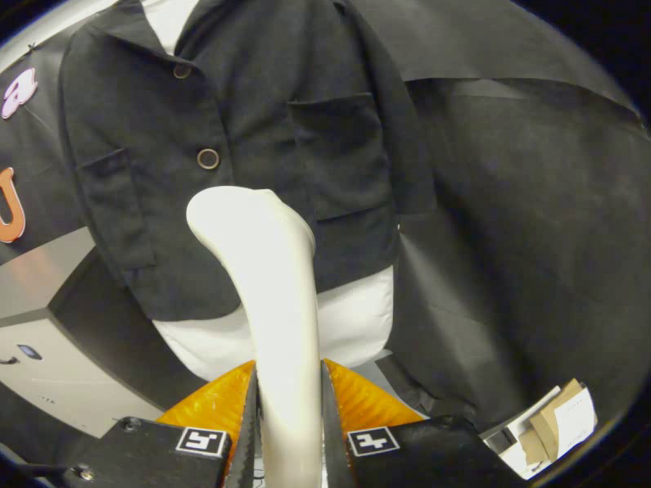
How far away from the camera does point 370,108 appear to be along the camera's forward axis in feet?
0.787

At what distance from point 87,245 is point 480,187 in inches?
28.49

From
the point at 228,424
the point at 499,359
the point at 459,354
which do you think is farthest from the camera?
the point at 459,354

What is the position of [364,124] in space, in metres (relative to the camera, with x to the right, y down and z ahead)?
(0.044, -0.142, 0.245)

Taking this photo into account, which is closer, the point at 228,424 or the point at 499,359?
the point at 228,424

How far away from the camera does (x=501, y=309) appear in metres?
0.568

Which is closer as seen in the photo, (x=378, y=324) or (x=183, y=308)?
(x=183, y=308)

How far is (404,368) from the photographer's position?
1.112m

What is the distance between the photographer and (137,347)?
296 millimetres

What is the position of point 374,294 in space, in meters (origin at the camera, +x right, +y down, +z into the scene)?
(0.064, 0.073, 0.330)

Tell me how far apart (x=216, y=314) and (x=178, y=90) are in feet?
0.947

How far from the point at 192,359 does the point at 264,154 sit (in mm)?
331

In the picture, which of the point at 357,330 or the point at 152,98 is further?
the point at 357,330

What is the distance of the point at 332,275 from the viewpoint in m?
0.301

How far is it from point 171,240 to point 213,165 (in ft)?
0.332

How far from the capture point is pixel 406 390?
104.0 centimetres

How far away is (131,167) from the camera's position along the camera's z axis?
0.207 m

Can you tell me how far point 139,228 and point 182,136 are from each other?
0.401 ft

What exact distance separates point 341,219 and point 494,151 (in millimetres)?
377

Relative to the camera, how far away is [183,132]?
0.210 metres

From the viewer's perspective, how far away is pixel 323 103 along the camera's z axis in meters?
0.226

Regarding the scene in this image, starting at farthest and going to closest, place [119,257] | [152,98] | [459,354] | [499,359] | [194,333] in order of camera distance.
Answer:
[459,354] > [499,359] > [194,333] > [119,257] > [152,98]

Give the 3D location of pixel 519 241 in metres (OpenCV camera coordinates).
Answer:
(0.412, -0.013, 0.442)
